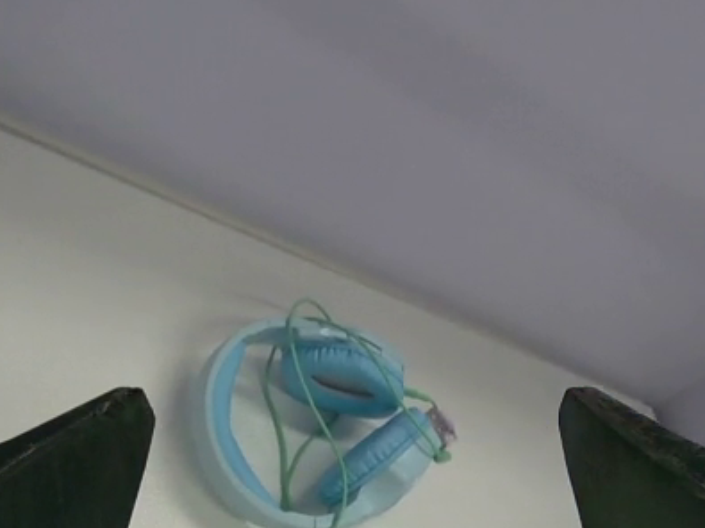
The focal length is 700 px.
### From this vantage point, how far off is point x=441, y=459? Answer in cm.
57.9cm

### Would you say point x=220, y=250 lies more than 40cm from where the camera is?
yes

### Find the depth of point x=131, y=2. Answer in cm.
59.2cm

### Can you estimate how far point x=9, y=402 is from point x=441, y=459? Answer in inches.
13.2in

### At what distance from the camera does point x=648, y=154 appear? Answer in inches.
28.0in

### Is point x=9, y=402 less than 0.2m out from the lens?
no

